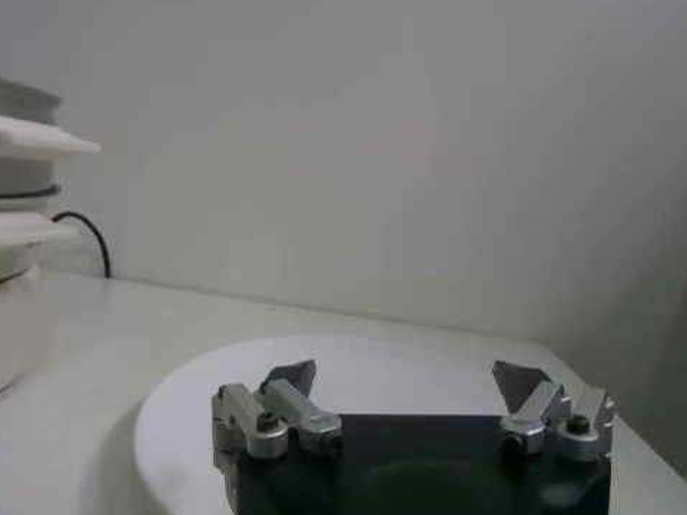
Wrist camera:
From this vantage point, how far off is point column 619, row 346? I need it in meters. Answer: 0.696
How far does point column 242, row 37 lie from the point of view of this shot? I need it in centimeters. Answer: 62.2
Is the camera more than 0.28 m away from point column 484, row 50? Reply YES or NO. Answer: YES
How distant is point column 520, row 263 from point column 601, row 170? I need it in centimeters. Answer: 17.7
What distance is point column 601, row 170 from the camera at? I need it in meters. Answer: 0.646
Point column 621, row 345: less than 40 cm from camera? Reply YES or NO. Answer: NO
